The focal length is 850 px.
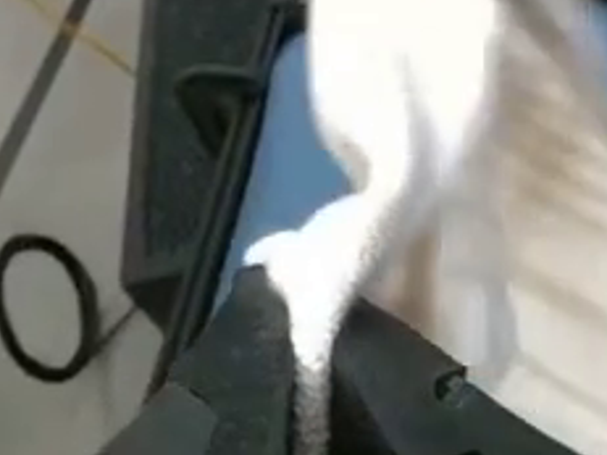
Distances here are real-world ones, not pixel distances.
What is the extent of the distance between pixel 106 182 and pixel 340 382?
1.92 m

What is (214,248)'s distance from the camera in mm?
614

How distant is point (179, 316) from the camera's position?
59.0cm

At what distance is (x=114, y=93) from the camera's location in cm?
211.7

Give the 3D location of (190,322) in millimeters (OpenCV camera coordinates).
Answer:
(-79, 64, 585)

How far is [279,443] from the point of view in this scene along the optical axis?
6.6 centimetres

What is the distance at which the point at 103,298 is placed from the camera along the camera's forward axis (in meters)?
1.74

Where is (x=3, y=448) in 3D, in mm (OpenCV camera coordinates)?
(-573, 421, 1599)

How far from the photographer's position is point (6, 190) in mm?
2026

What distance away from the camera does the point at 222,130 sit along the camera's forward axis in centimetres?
72.8

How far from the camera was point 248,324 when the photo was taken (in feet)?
0.29

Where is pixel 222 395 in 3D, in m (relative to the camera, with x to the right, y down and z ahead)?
(-0.007, 0.014, 0.071)

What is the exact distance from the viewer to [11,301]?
5.757ft
